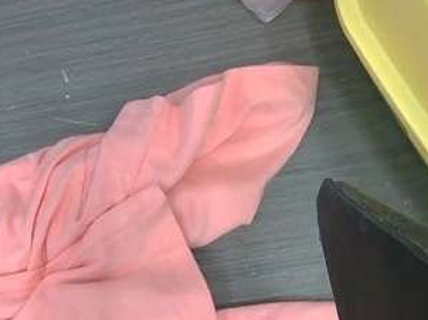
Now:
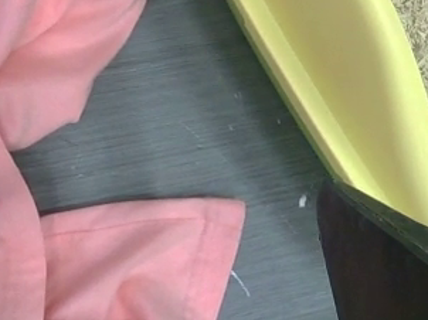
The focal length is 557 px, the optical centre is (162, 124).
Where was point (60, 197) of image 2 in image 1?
[234, 293]
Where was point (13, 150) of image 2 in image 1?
[193, 248]
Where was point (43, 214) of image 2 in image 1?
[218, 308]
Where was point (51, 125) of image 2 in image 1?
[227, 226]
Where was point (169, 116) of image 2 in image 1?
hidden
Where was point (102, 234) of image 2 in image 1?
out of view
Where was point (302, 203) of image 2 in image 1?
out of view
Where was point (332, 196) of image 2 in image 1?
on the gripper
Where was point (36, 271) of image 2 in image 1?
out of view
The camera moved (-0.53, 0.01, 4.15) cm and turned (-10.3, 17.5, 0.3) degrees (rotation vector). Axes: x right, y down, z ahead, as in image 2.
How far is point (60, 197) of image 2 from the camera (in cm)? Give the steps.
Match in image 1: (234, 293)
Lens distortion: small
With the camera's turn undone = (234, 293) rotated by (10.3, -17.5, -0.3) degrees = (63, 188)
Shift in y = 188 - 197 = -9 px, too small to triangulate
Depth by eye ≈ 35.4 cm
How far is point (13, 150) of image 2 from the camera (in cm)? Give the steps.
Match in image 1: (193, 248)
Lens distortion: small
With the camera's turn undone = (193, 248) rotated by (10.3, -17.5, -0.3) degrees = (21, 148)
Shift in x = 21 - 13 = 8 px, too small to triangulate
Depth by eye ≈ 34.3 cm
